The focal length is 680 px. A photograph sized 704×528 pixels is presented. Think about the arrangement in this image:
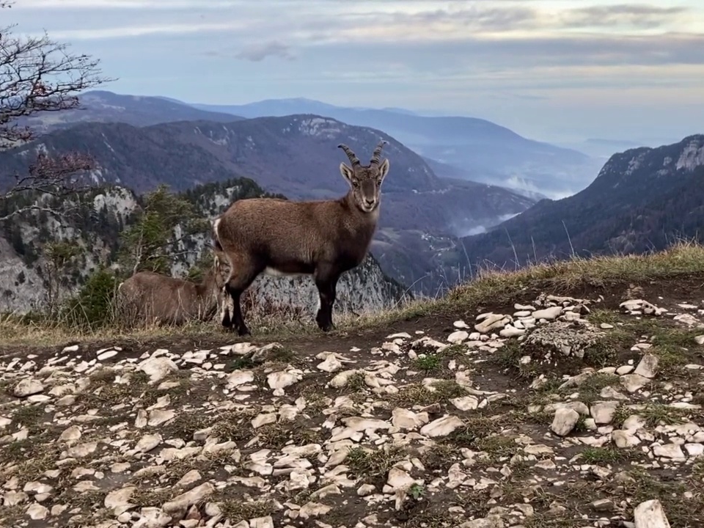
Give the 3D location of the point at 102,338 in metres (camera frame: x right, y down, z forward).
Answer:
(-3.38, 1.01, 9.36)

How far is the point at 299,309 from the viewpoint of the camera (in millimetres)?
14219

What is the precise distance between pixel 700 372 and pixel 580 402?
1.30m

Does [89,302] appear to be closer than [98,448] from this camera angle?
No

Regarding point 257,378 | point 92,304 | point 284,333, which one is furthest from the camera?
point 92,304

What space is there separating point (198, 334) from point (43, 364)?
1894mm

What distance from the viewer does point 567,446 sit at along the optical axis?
5.23 m

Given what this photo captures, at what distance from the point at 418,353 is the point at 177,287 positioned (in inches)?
340

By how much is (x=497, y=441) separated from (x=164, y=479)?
8.64 ft

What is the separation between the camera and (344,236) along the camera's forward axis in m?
10.6

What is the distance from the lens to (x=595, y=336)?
276 inches

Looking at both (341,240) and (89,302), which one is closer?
(341,240)

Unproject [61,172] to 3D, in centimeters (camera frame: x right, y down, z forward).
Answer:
(-1019, -320, 2429)

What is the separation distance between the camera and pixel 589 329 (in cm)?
729

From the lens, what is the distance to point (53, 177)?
24217mm

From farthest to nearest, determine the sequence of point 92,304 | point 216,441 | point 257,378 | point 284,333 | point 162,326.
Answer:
1. point 92,304
2. point 162,326
3. point 284,333
4. point 257,378
5. point 216,441

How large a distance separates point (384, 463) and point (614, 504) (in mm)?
1644

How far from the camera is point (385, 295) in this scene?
1639cm

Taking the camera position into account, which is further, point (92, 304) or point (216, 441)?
point (92, 304)

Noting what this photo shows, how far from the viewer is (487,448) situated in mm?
5264

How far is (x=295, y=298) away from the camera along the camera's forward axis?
61.7 ft

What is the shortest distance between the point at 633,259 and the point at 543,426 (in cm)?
624

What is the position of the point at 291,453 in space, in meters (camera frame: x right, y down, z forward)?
(-0.49, 1.54, 5.56)
